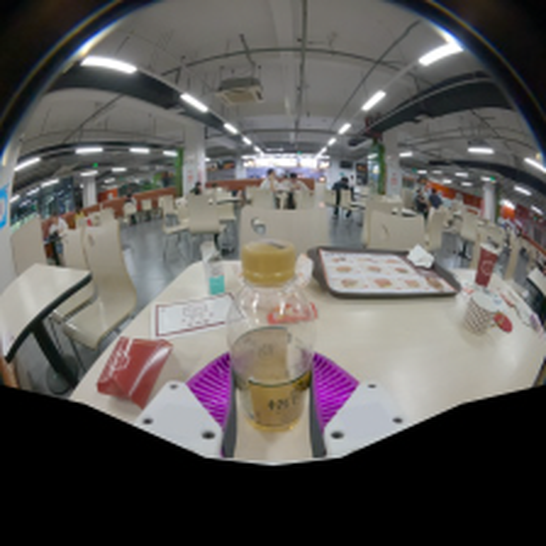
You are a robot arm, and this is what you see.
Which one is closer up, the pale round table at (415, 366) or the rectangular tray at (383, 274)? pale round table
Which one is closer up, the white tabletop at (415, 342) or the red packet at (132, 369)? red packet
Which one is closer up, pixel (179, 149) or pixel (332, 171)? pixel (179, 149)
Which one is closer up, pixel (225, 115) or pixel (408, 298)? pixel (408, 298)
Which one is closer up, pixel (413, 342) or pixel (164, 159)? pixel (413, 342)
